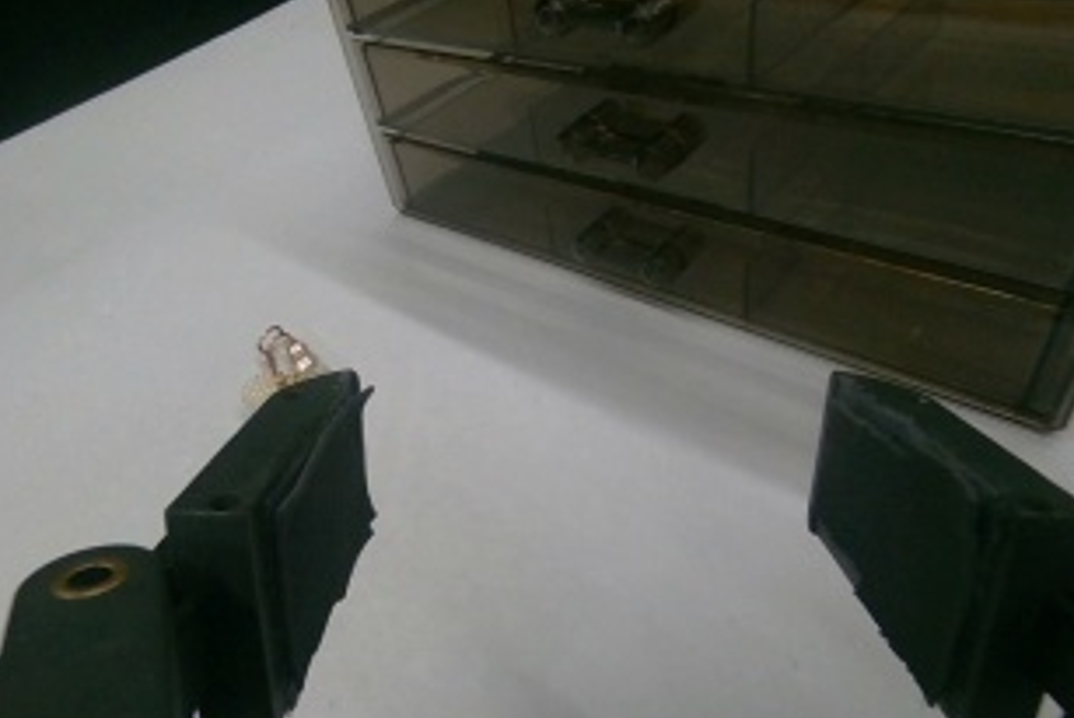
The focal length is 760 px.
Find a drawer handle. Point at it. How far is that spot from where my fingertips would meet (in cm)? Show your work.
Where the fingertips would meet: pixel (590, 446), depth ≈ 11.2 cm
Drawer handle: pixel (617, 134), depth ≈ 20.7 cm
Ahead = object depth − fingertip depth = 20.7 − 11.2 = 9.5 cm
Right of the fingertips ≈ 1.5 cm
Down from the fingertips ≈ -7.9 cm
Total distance = √(ahead² + right² + down²) = √(9.5² + 1.5² + (-7.9)²) = 12.4 cm
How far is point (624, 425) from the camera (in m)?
0.202
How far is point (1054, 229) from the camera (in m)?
0.149
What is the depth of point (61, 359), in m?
0.271
